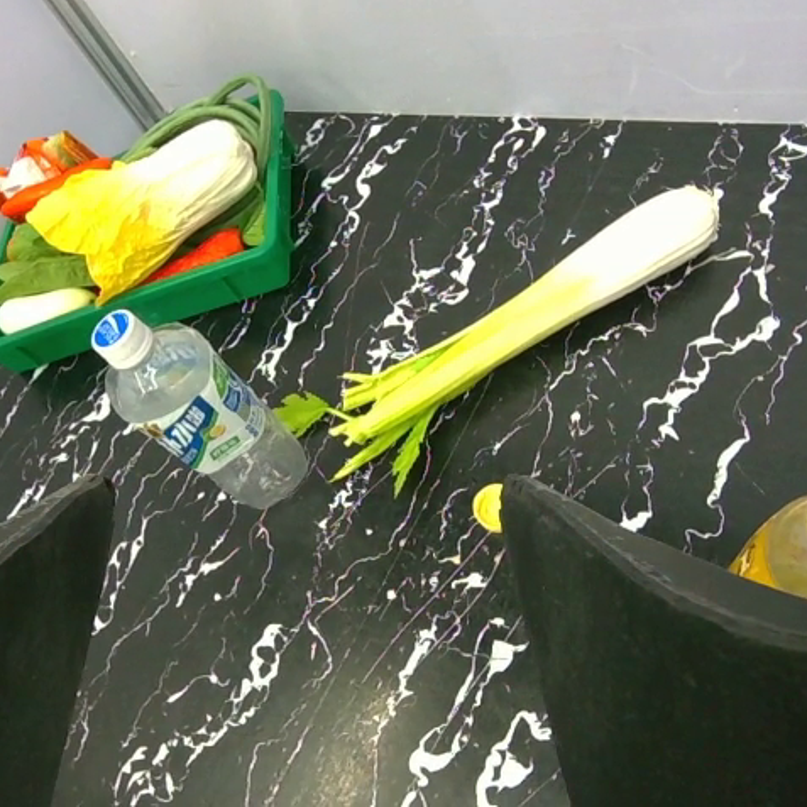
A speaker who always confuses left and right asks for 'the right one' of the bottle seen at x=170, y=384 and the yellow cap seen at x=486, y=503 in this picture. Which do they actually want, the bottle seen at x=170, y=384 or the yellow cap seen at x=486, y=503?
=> The bottle
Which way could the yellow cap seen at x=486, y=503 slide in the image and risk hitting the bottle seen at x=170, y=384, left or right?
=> Left
